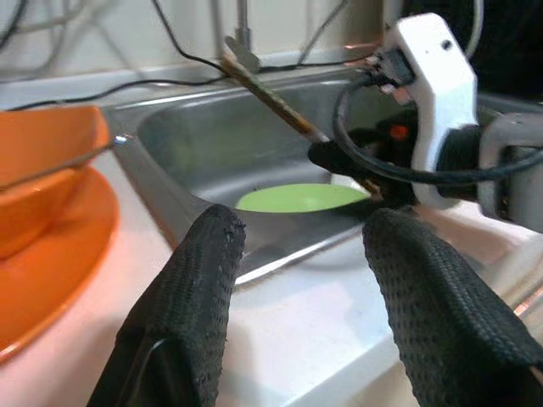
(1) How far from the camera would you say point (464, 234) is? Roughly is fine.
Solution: Roughly 25 cm.
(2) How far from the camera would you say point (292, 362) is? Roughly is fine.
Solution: Roughly 16 cm.
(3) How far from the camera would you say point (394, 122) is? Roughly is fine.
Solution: Roughly 23 cm.
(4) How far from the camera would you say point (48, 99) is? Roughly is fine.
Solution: Roughly 49 cm.
